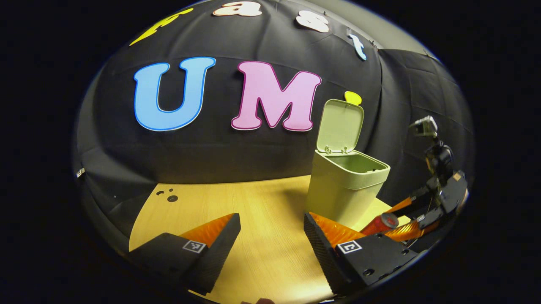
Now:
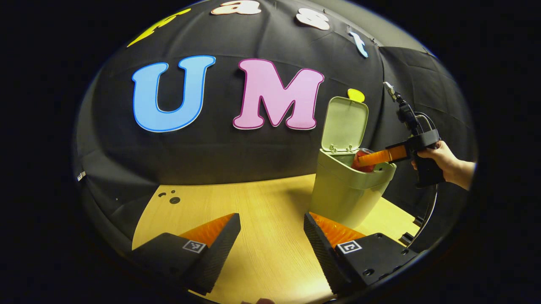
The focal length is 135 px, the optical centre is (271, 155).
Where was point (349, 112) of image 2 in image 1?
[345, 114]
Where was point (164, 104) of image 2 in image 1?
[164, 104]
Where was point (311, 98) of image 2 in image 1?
[308, 100]
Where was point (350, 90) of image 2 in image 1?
[347, 93]
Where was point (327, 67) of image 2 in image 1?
[325, 69]
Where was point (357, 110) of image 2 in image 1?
[353, 112]
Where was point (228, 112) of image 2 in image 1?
[227, 113]
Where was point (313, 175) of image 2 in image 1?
[309, 176]
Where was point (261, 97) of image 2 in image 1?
[259, 98]
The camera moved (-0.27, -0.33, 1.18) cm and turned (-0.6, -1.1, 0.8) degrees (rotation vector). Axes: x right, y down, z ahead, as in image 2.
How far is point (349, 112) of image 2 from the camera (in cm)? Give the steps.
Same point in image 1: (345, 114)
Lens distortion: too large to triangulate
Depth: about 38.5 cm
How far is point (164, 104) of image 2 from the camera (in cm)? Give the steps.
Same point in image 1: (164, 104)
Lens distortion: too large to triangulate
Depth: about 31.8 cm
